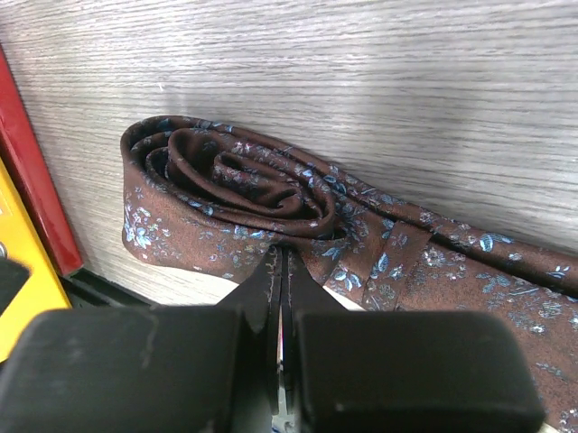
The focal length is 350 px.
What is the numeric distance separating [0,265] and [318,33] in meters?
0.140

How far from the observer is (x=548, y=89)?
100 millimetres

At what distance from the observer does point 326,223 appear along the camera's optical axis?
132mm

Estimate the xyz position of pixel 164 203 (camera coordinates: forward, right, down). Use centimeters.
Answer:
(13.4, -4.8, -0.5)

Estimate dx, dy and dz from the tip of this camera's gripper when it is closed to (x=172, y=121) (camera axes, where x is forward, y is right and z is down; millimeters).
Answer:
(12, -51, -61)

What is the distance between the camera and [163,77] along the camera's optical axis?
0.575 ft

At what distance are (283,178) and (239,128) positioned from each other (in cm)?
3.4

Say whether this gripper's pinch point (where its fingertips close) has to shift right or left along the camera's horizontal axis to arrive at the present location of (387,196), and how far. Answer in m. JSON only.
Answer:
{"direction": "right", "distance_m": 0.040}

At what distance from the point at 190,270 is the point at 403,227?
9.0 centimetres

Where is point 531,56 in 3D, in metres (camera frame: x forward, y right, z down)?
(0.099, 0.068, -0.045)

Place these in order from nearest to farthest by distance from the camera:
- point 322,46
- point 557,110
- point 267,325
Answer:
point 267,325, point 557,110, point 322,46

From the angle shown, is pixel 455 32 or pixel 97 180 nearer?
pixel 455 32

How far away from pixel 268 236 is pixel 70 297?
1.058 feet

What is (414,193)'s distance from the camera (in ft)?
0.443

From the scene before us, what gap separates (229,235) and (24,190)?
0.237 metres

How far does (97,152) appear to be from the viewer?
0.785 ft

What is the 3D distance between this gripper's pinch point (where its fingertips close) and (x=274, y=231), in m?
0.022

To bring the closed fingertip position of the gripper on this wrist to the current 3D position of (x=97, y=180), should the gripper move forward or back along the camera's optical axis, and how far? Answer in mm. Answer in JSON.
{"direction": "forward", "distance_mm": 106}

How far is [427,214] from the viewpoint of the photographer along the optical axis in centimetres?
12.8

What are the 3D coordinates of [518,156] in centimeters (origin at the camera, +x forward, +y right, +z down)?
(11.1, 7.3, -1.9)

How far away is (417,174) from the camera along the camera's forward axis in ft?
0.430

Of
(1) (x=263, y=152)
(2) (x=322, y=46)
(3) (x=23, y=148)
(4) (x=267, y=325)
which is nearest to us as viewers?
(4) (x=267, y=325)

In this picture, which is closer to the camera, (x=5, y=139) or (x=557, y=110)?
(x=557, y=110)

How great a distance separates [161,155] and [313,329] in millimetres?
132

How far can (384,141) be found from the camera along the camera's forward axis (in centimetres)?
13.2

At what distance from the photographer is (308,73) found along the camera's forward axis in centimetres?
13.5

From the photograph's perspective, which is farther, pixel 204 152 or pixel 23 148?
pixel 23 148
